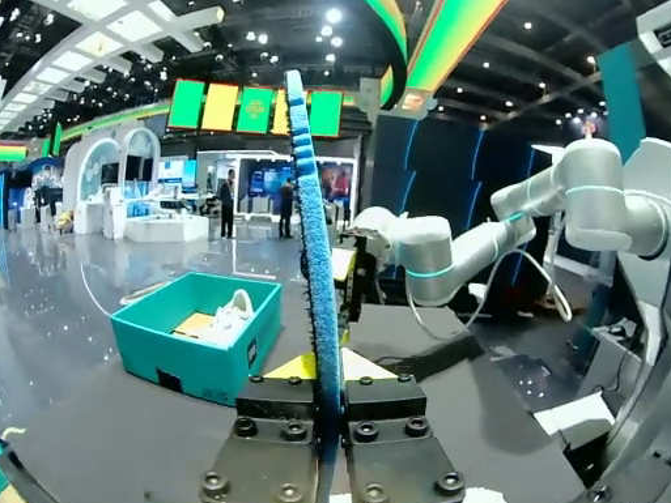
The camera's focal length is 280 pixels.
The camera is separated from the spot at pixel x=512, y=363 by 70.9 inches.
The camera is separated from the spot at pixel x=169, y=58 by 192.8 inches.
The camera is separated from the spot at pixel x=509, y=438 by 13.8 inches.
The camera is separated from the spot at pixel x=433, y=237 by 18.6 inches.
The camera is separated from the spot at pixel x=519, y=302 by 108.6 inches.
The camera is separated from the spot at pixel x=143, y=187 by 194.7 inches.
